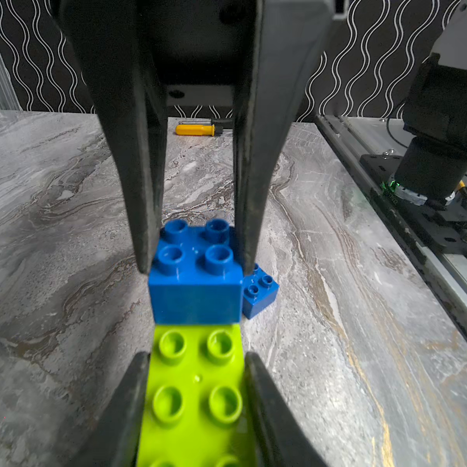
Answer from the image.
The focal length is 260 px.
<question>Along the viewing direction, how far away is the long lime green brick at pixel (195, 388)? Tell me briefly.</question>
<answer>The long lime green brick at pixel (195, 388) sits 7.7cm from the camera.</answer>
